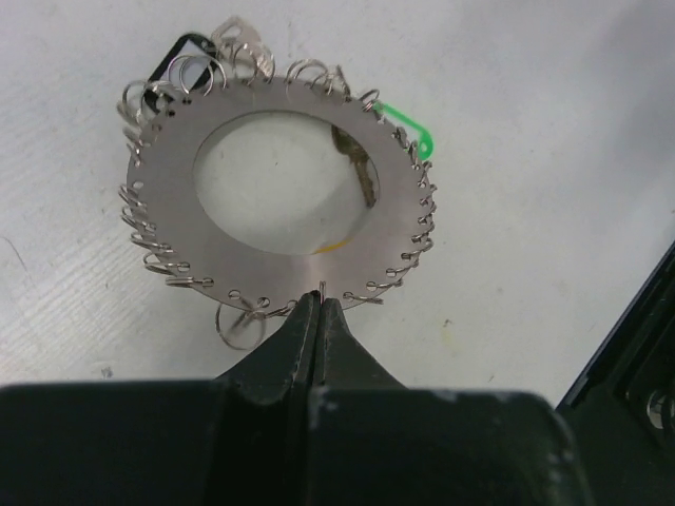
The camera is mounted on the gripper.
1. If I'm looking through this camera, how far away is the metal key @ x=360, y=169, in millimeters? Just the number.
237
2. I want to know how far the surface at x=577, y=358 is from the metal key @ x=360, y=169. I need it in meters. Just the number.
0.21
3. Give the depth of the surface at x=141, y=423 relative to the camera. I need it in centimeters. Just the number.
3
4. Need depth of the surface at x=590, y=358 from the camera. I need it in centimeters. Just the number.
30
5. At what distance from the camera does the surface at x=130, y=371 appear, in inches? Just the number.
8
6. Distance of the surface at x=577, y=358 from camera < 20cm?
No.
